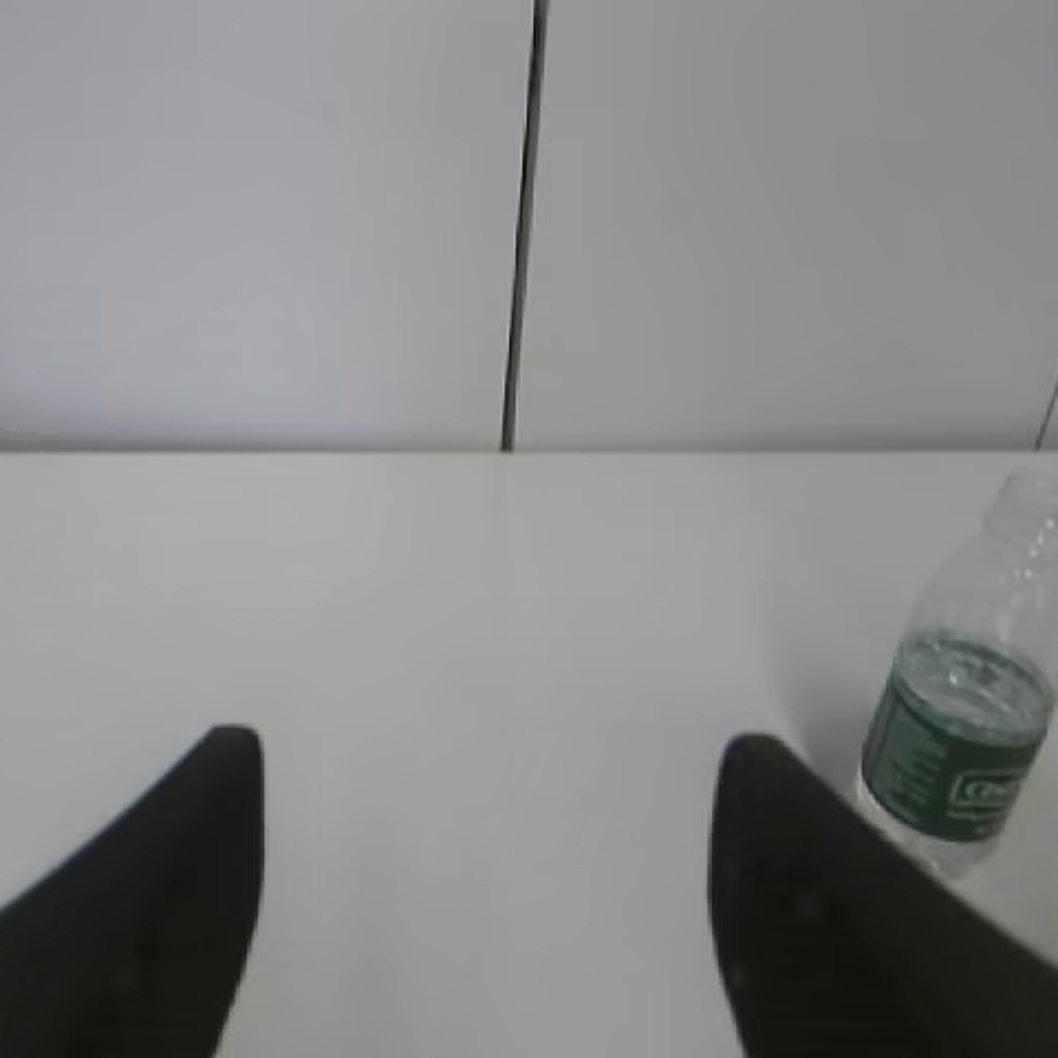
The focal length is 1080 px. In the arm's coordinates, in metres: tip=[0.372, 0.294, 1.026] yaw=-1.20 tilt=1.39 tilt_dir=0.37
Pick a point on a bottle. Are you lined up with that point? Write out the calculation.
Bottle: pixel (968, 686)
Going straight down, the gripper lands: below the picture
Error right in the picture ~ 0.184 m
Error up in the picture ~ 0.230 m
Picture right, in the arm's axes = (cos(yaw), sin(yaw)) = (cos(-1.20), sin(-1.20)) = (0.362, -0.932)
Picture up, in the arm's axes = (-sin(yaw), cos(yaw)) = (0.932, 0.362)
Move = error right * picture right + error up * picture up = 0.184 * (0.362, -0.932) + 0.230 * (0.932, 0.362) = (0.281, -0.088) m
Goal = tip + move = (0.372, 0.294) + (0.281, -0.088) = (0.653, 0.206) m
Length of the move = sqrt(0.281**2 + (-0.088)**2) = 0.294 m
Lined up (within 0.02 m)? 0.294 >= 0.02, so no
